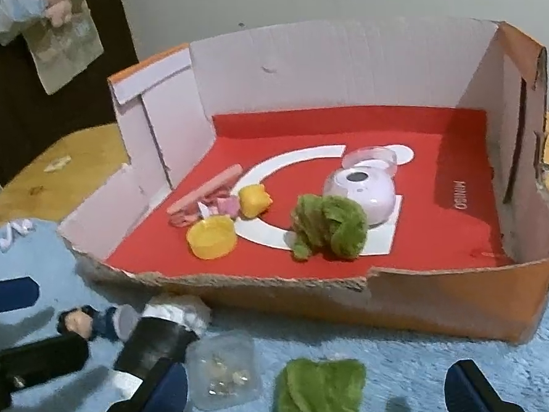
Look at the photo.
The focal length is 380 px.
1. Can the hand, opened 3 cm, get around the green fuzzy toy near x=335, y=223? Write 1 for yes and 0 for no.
0
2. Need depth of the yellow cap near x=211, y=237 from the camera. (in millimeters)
about 227 mm
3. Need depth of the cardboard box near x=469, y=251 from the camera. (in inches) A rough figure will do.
about 8 in
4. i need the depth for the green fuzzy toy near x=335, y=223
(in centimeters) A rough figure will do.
about 20 cm
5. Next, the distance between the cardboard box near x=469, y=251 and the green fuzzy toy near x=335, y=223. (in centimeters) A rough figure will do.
about 8 cm
